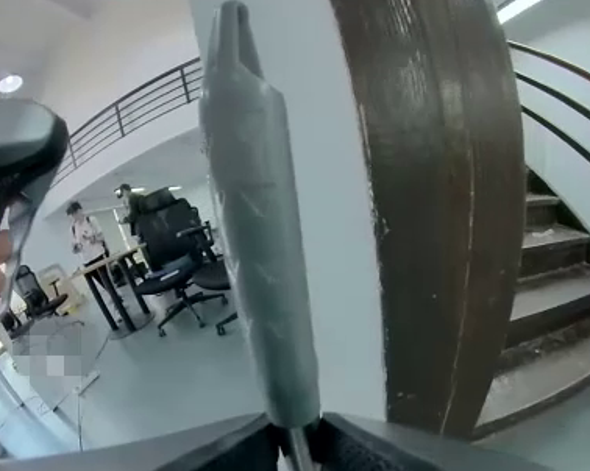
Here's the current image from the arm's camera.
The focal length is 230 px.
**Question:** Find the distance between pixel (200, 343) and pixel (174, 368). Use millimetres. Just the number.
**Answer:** 271

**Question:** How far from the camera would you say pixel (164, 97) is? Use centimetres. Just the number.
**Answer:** 417.7

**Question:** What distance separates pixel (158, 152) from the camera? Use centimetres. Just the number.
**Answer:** 457.0

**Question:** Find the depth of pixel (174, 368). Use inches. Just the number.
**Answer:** 50.6

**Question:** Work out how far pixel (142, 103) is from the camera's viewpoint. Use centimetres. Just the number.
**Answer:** 418.6

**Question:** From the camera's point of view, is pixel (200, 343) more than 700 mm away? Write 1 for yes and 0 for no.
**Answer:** 1

